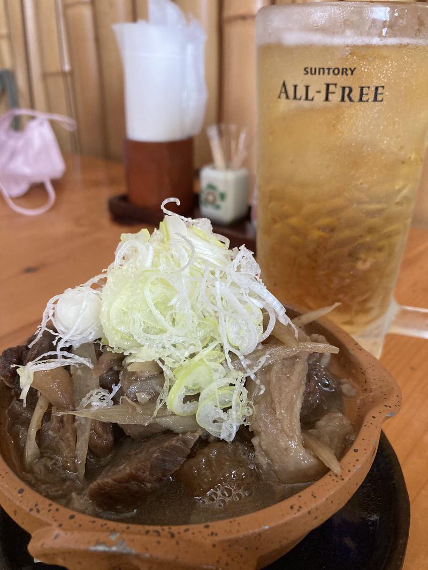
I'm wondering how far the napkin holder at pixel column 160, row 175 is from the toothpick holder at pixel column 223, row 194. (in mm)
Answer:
76 mm
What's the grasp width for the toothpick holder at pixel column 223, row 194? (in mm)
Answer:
49 mm
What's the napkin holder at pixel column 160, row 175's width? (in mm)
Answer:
77 mm
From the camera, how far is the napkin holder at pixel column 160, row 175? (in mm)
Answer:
717 mm
